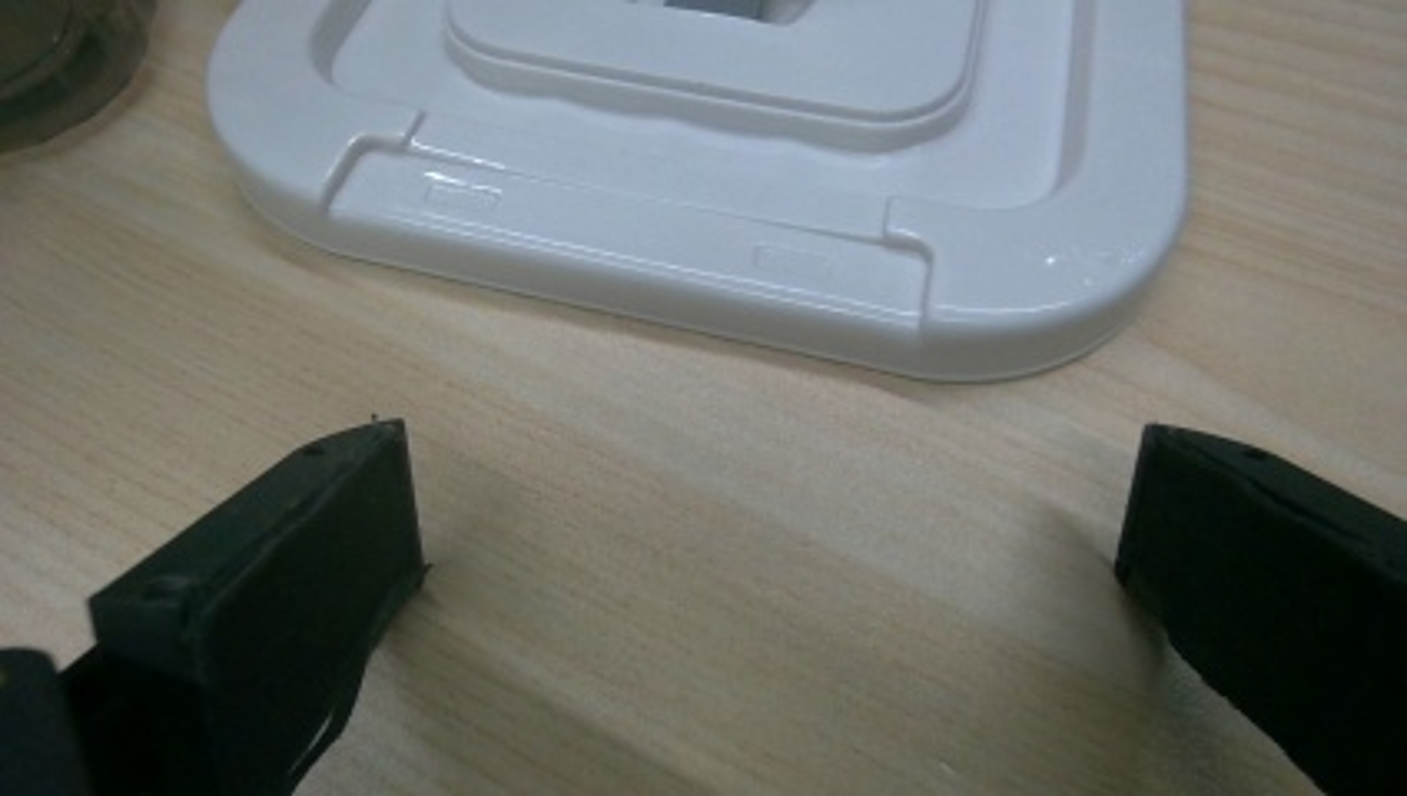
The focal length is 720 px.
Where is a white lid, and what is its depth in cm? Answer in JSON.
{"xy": [731, 184], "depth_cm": 11.9}
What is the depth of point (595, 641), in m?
0.09
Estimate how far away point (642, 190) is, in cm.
11.7
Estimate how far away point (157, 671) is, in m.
0.05
